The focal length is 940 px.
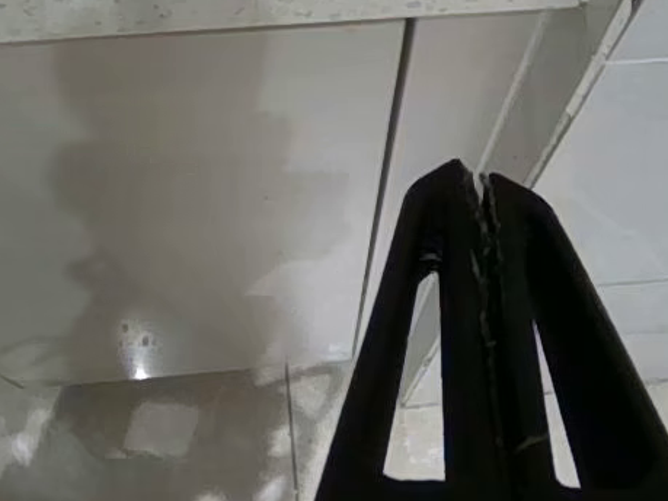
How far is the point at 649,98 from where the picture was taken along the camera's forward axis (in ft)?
1.210

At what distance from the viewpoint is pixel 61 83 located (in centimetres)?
38.6

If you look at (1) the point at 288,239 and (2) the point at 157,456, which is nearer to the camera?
(1) the point at 288,239

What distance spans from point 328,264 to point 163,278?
12.0 centimetres

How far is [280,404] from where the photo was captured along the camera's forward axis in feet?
3.527

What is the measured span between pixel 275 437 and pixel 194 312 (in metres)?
0.323

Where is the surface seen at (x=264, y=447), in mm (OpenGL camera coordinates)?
(-79, -224, -1068)

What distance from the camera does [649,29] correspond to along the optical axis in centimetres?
31.4

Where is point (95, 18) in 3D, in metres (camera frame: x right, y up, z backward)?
(-0.077, 0.075, -0.307)

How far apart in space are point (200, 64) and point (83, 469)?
0.805 m

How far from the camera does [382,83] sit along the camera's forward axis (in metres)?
0.409

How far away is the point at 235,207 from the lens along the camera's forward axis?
1.832ft

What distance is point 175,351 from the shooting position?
0.929 meters

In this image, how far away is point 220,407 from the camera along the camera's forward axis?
1.079m

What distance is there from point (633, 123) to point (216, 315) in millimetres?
481

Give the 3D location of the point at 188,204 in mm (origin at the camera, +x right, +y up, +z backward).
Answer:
(-84, 26, -546)

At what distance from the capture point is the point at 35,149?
1.473 feet

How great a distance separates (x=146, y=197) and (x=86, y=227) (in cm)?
6.2
